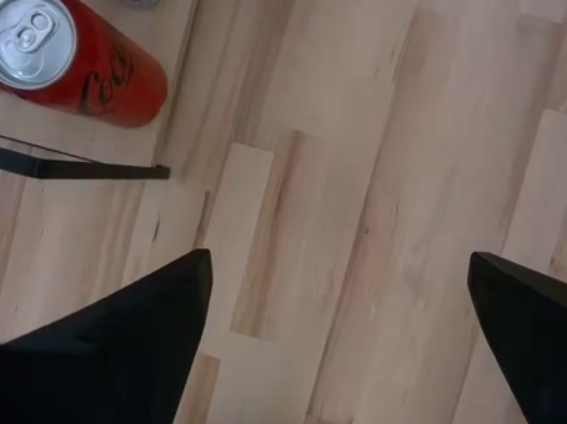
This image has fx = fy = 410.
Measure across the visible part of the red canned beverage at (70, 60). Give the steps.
Physical size ≈ 6.0 cm
Edges: (38, 103), (103, 19)
Size in pixels = √((103 − 38)² + (103 − 19)²) = 106 px
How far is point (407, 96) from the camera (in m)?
0.375
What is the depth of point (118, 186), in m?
0.381
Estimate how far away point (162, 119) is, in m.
0.331
